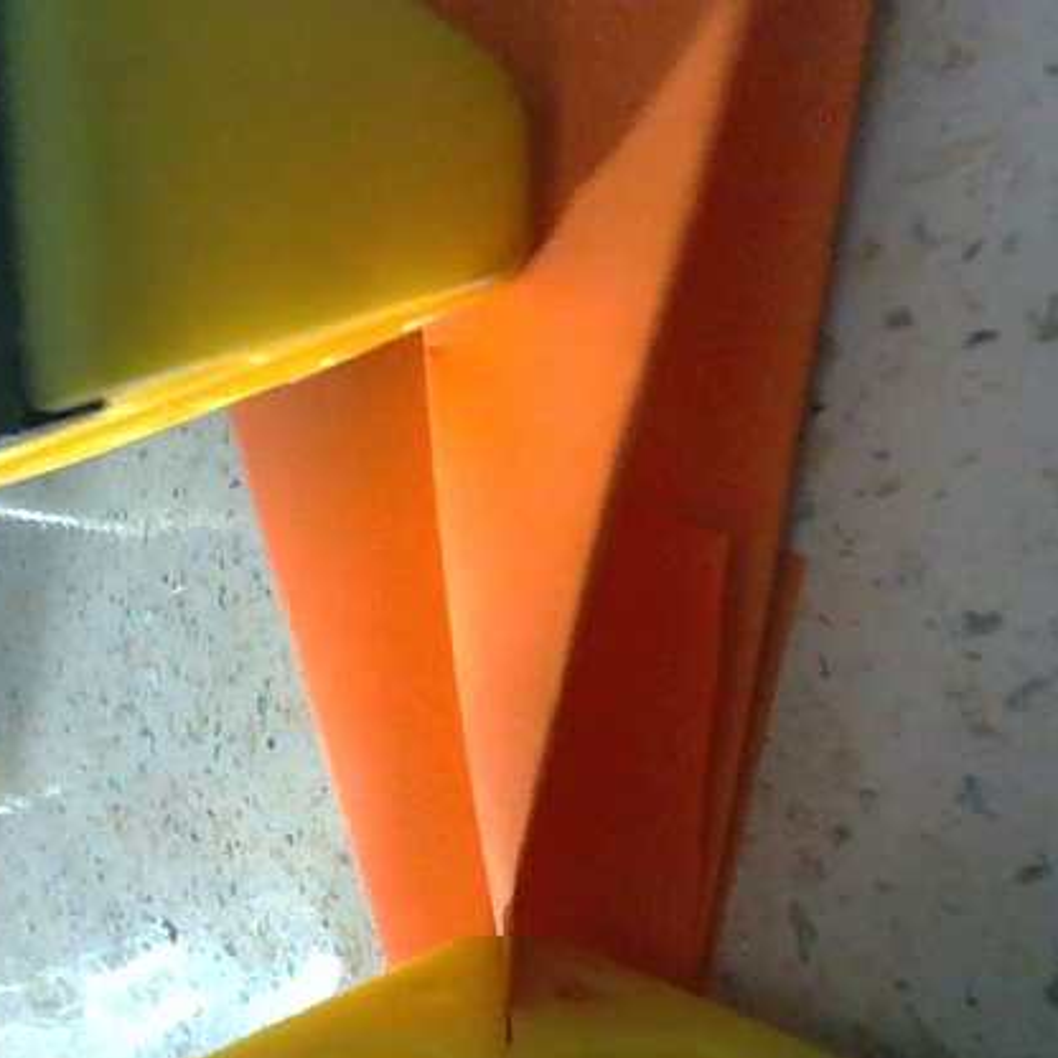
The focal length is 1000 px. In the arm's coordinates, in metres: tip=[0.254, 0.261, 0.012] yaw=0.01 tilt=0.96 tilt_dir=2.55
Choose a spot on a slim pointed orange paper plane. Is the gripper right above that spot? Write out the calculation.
Slim pointed orange paper plane: at (525, 507)
Going straight down, the gripper lands at: (574, 971)
Offset right in the picture ≈ 0.002 m
Offset up in the picture ≈ 0.045 m
Picture right, in the arm's axes = (cos(yaw), sin(yaw)) = (cos(0.01), sin(0.01)) = (1.000, 0.010)
Picture up, in the arm's axes = (-sin(yaw), cos(yaw)) = (-0.010, 1.000)
Move = offset right × picture right + offset up × picture up = 0.002 × (1.000, 0.010) + 0.045 × (-0.010, 1.000) = (0.002, 0.045) m
Target = tip + move = (0.254, 0.261) + (0.002, 0.045) = (0.256, 0.306) m
Length of the move = √(0.002² + 0.045²) = 0.045 m
Lined up (within 0.02 m)? 0.045 ≥ 0.02, so no
